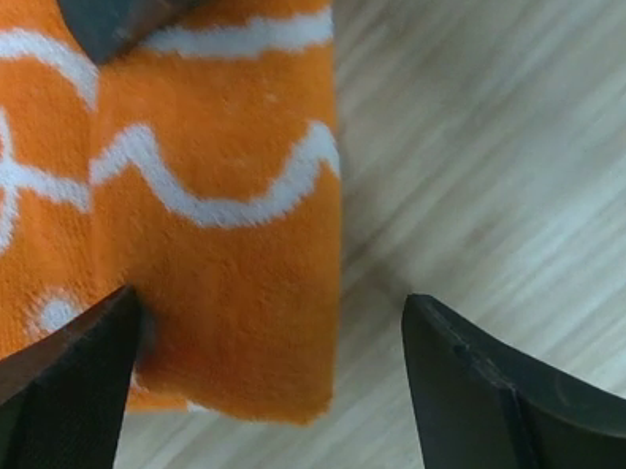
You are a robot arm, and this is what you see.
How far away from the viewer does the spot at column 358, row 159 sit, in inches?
around 5.8 in
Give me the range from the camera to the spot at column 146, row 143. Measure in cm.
around 13.8 cm
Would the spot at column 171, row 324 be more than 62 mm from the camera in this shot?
yes
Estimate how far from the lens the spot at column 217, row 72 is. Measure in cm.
around 13.5 cm
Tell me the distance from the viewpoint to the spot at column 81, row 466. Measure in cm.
around 10.6 cm
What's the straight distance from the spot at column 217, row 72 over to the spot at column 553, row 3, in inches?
around 2.9 in
